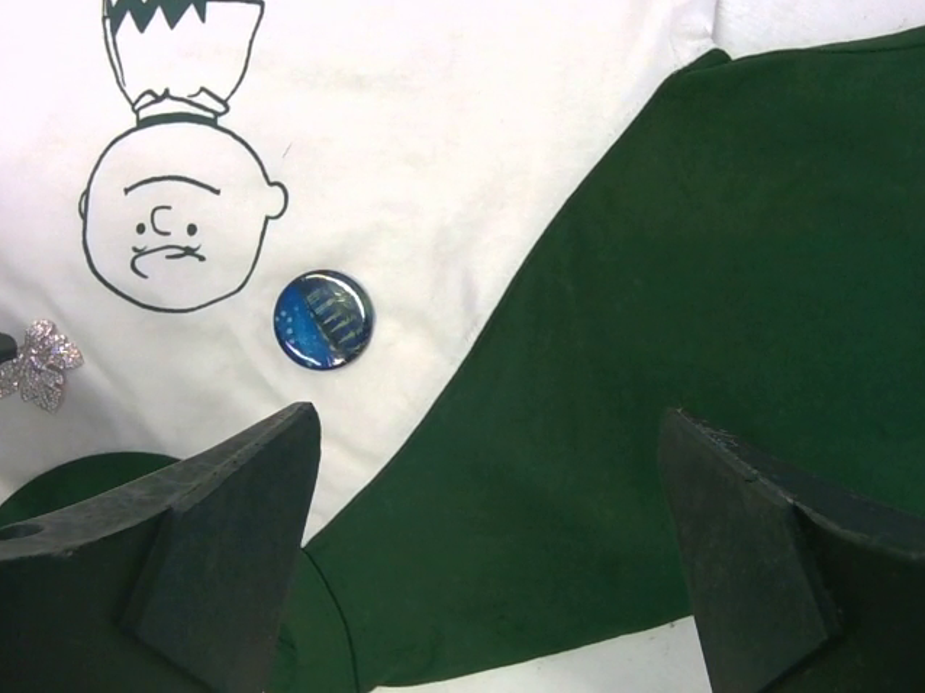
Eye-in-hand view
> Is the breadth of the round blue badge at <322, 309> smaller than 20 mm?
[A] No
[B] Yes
[A]
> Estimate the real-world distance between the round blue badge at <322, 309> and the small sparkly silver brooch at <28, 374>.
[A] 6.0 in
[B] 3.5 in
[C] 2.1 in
[A]
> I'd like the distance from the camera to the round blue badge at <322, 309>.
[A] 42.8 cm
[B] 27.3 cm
[B]
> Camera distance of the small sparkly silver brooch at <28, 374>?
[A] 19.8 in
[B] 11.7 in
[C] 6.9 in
[B]
